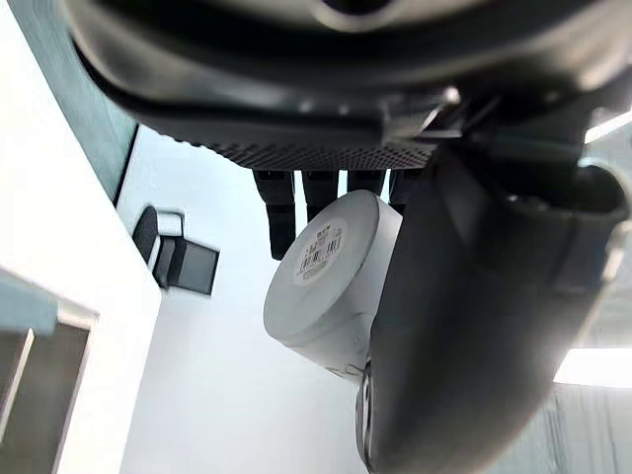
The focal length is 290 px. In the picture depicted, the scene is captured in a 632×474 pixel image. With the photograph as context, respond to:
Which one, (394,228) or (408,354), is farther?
(394,228)

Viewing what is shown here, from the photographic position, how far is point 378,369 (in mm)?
68

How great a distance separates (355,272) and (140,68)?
63 millimetres

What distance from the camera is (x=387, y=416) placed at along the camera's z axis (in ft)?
0.212

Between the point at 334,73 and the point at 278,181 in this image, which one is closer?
the point at 334,73

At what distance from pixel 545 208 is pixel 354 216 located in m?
0.070

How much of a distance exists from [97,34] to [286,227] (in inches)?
4.56

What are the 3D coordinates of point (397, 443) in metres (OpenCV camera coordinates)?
(0.015, 0.042, 0.064)

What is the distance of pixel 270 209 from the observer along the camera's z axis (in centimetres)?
14.7

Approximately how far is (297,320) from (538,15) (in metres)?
0.086

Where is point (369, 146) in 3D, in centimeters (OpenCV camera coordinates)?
(0.8, -2.1, 6.0)

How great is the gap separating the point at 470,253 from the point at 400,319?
21 millimetres

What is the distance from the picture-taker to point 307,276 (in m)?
0.106

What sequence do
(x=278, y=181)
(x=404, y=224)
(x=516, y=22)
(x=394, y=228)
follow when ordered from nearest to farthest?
(x=516, y=22)
(x=404, y=224)
(x=394, y=228)
(x=278, y=181)

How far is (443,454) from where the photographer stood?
6.1 cm

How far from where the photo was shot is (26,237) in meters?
0.291

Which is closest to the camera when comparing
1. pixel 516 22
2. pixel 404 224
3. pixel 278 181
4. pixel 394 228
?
pixel 516 22

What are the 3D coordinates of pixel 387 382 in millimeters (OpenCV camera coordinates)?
(12, 28, 64)

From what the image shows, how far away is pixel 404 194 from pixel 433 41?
0.280ft

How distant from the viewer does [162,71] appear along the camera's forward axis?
0.045 m

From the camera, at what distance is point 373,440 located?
0.071m

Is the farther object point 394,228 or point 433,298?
point 394,228

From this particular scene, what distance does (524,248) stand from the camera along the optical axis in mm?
39
